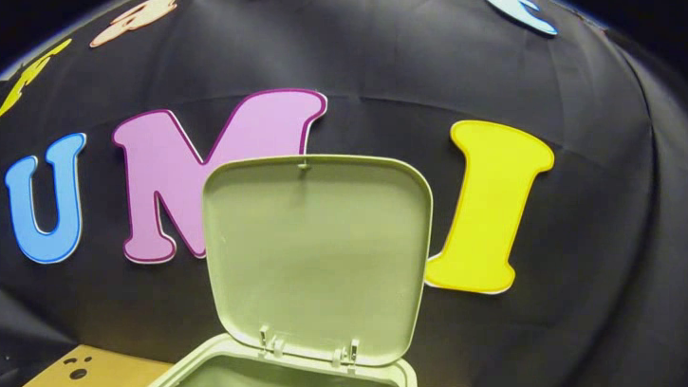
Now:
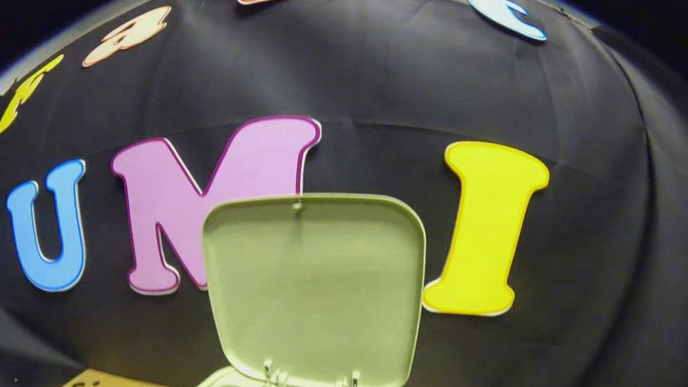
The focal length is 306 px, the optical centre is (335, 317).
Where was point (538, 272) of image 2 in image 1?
[538, 255]
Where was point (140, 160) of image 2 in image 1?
[142, 131]
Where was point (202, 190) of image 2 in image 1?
[203, 158]
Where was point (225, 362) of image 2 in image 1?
[220, 330]
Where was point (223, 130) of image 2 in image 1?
[228, 101]
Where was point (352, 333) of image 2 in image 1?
[353, 299]
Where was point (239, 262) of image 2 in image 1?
[239, 224]
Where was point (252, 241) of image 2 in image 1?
[254, 202]
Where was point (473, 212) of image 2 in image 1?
[476, 190]
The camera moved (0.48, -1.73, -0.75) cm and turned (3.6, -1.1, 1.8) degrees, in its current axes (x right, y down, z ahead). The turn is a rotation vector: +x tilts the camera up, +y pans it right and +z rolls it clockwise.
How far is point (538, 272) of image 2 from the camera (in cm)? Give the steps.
Match in image 1: (538, 255)
Lens distortion: too large to triangulate
Depth by eye ≈ 40.2 cm
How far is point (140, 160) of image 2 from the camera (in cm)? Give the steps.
Match in image 1: (142, 131)
Lens distortion: too large to triangulate
Depth by eye ≈ 34.5 cm
